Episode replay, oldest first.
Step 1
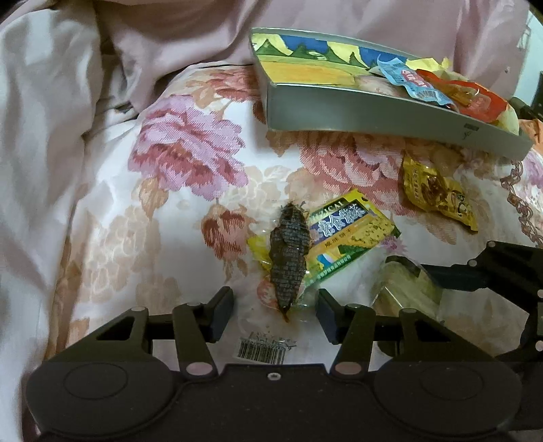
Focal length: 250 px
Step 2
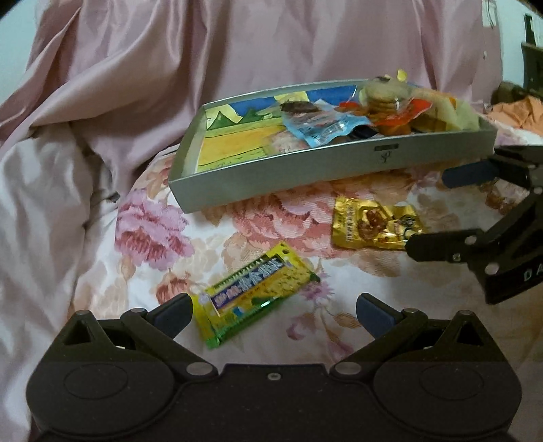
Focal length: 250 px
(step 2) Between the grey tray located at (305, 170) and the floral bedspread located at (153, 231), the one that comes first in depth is the grey tray.
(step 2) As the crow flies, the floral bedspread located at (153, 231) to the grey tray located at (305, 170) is 17.2 cm.
